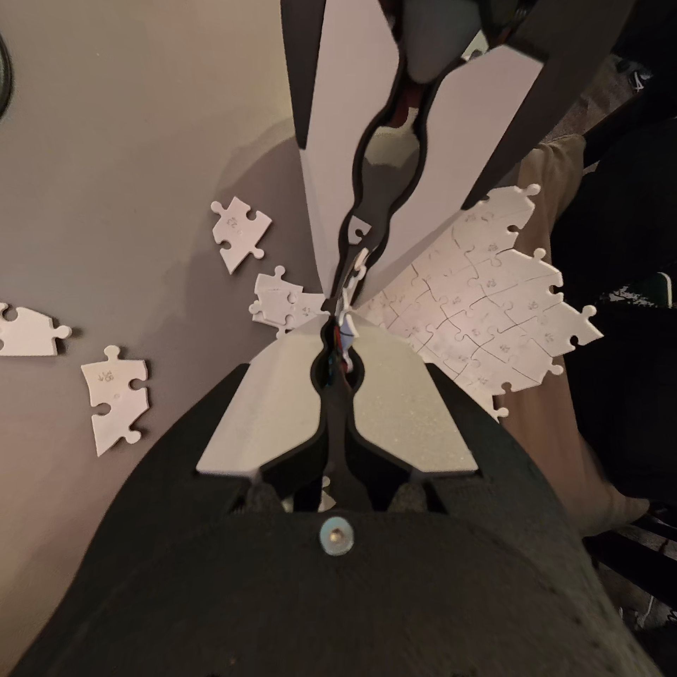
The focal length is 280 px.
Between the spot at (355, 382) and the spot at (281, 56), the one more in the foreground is the spot at (355, 382).
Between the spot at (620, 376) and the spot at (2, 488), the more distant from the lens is the spot at (620, 376).
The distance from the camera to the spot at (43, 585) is 4.6 inches.
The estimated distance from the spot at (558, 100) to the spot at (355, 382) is 4.1 inches.
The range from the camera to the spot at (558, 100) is 3.2 inches.
